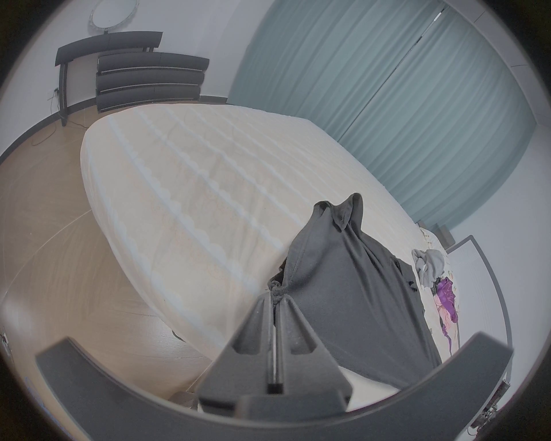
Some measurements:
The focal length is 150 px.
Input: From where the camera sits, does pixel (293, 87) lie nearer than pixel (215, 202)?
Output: No.
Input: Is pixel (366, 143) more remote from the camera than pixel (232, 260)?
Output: Yes.
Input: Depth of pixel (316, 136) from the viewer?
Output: About 83.8 centimeters.
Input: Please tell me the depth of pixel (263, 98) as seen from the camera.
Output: About 152.6 centimeters.
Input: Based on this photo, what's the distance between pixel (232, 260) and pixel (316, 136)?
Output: About 92.7 centimeters.
